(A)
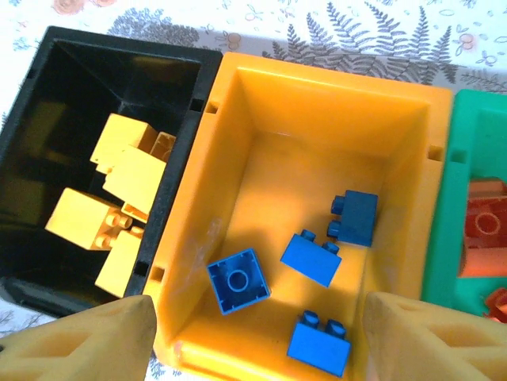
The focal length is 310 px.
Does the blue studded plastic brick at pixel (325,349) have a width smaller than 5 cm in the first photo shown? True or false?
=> True
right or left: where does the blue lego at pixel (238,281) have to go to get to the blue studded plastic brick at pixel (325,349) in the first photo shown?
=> Right
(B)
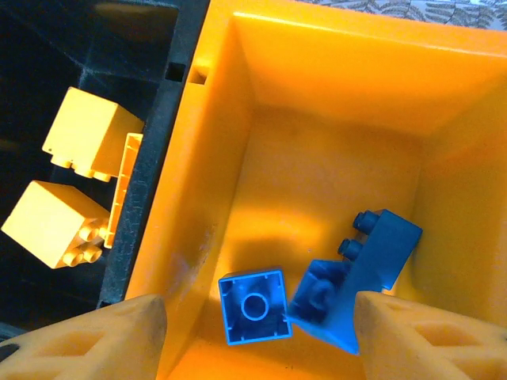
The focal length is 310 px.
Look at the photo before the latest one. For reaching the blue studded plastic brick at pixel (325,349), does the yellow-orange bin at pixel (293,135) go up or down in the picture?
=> Down
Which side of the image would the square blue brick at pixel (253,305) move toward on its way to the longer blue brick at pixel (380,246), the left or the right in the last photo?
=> Right
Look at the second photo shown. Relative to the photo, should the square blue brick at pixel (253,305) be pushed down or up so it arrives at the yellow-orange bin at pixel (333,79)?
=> Up
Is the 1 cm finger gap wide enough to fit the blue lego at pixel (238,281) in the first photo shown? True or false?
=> False
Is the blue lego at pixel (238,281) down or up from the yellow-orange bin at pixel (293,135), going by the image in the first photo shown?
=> Down
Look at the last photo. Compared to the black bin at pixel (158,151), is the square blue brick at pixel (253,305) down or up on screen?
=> Down
